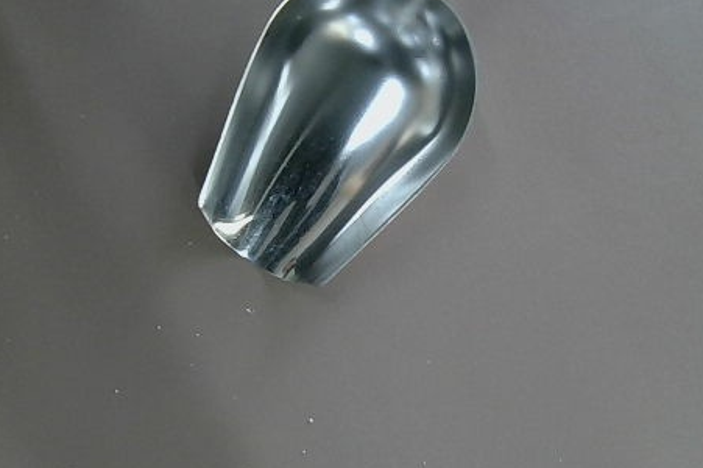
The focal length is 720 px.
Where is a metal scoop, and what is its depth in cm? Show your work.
Position in the image: (353, 108)
Edges: (272, 17), (471, 107)
Size in the image = √((471 - 272)² + (107 - 17)²) = 218 px
True size ≈ 9.2 cm
Distance = focal length · true size / size in the image = 720 · 9.2 / 218 = 30.4 cm
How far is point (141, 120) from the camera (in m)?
0.341
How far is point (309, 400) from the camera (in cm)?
35.6
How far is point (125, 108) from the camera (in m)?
0.340
